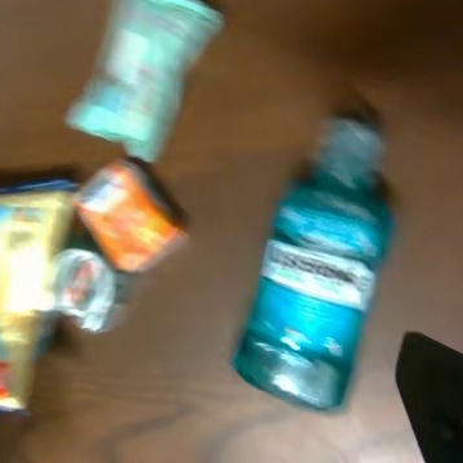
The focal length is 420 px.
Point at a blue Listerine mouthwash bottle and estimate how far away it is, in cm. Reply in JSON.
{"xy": [295, 360], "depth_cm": 25.5}
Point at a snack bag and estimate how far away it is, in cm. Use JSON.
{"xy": [3, 226], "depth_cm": 34.2}
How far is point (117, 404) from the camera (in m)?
0.351
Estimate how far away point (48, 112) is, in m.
0.393
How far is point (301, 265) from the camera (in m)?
0.255
